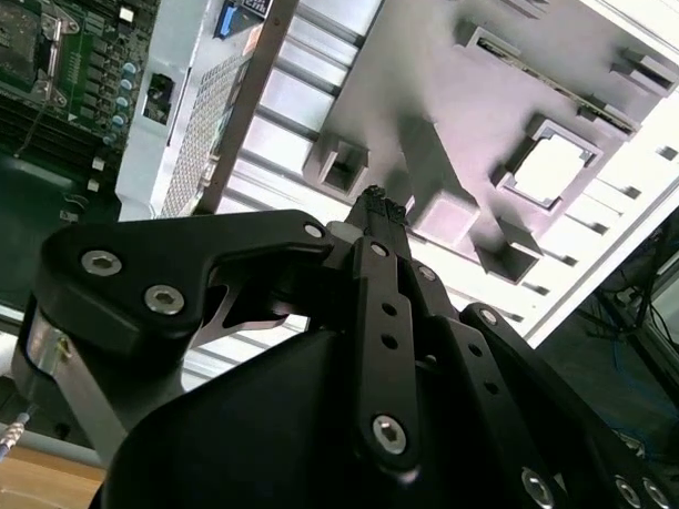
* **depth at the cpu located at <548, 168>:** 0.34 metres
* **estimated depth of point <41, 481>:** 0.84 metres
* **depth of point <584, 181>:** 0.36 metres
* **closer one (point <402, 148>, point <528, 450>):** point <528, 450>
